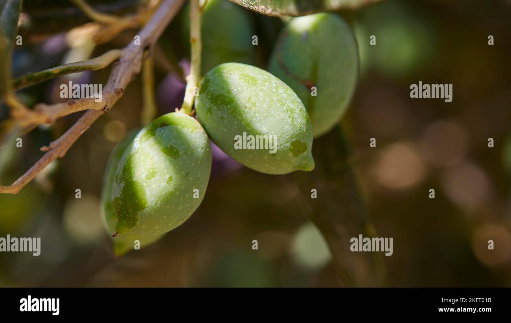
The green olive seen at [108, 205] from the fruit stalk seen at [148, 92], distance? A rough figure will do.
3 cm.

